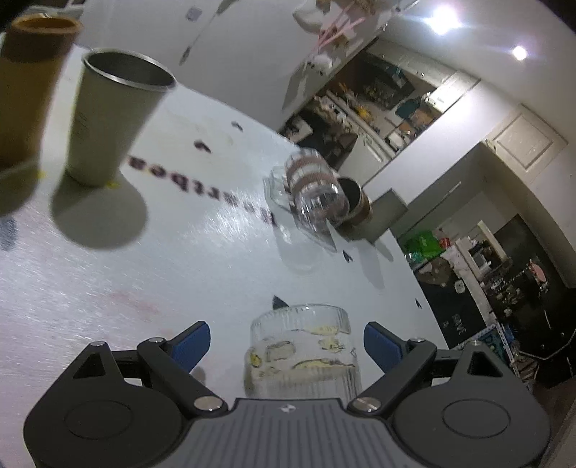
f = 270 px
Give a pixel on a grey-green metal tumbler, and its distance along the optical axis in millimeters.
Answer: (112,119), 139 millimetres
